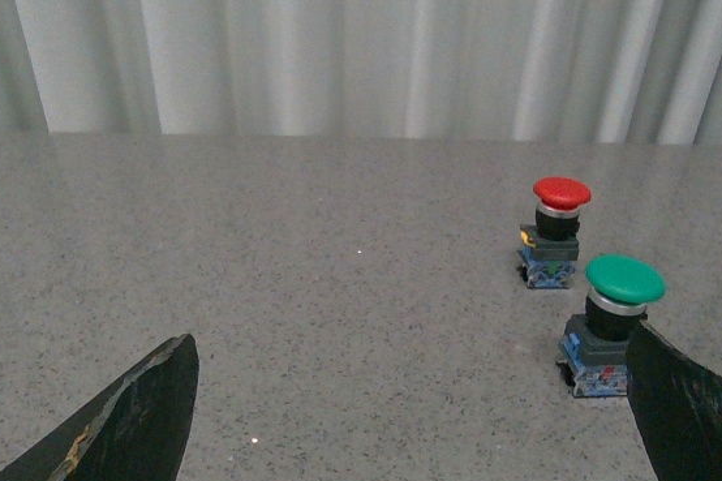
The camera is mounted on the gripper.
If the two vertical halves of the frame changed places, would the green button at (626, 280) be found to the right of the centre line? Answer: no
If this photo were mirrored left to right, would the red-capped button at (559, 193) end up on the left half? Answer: yes
